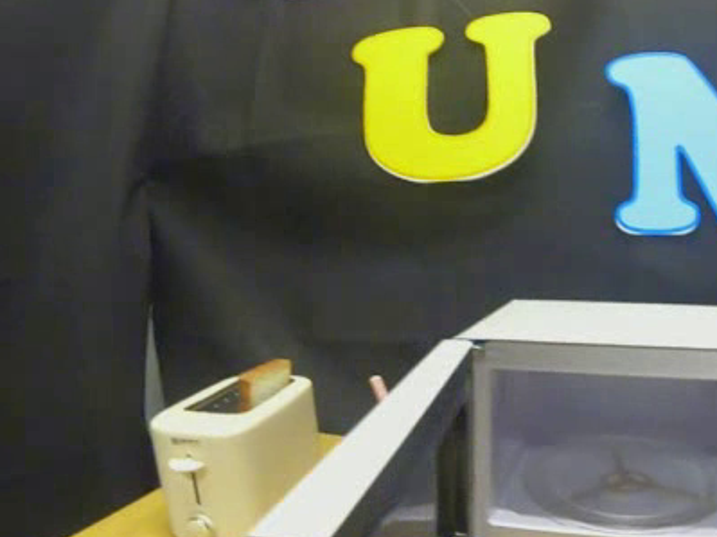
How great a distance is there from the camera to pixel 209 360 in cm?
103.3

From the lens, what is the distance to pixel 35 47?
0.83m

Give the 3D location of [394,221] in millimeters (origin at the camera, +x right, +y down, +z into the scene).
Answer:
(53, -82, 888)

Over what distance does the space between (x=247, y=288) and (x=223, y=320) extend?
0.08 m

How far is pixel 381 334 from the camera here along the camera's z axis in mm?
898

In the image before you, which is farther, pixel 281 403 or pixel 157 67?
pixel 157 67

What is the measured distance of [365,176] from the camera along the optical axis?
909 millimetres

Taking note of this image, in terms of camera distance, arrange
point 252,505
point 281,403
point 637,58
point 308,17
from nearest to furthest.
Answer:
point 252,505
point 281,403
point 637,58
point 308,17

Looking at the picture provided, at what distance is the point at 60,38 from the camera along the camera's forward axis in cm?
86.6

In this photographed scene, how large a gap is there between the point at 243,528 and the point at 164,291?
0.65 metres

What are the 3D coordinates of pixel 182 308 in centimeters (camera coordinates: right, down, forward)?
(-32.5, 7.3, 105.1)

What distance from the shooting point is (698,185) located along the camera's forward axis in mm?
683

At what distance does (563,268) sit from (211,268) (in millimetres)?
594

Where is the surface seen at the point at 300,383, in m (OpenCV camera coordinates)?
(-0.068, 0.149, 0.662)

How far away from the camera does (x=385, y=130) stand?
898 millimetres

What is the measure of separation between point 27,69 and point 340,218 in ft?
2.05

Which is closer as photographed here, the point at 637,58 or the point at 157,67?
the point at 637,58

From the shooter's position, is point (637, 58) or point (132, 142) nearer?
point (637, 58)

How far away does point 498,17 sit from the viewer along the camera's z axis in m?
0.82

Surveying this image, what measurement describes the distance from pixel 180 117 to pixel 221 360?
522mm

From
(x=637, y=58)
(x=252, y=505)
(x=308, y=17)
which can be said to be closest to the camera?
(x=252, y=505)

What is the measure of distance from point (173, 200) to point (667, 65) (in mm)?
852

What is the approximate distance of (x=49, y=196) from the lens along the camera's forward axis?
87.9 centimetres
